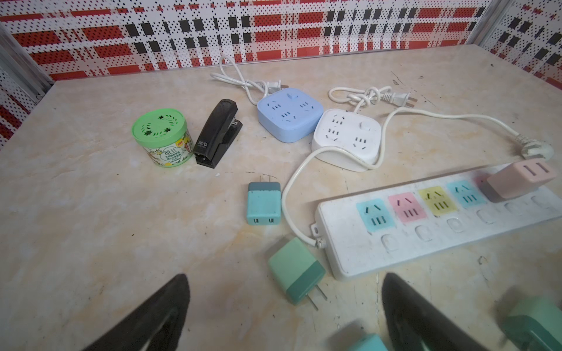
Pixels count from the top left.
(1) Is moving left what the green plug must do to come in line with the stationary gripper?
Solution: Yep
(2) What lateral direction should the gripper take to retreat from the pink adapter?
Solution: Left
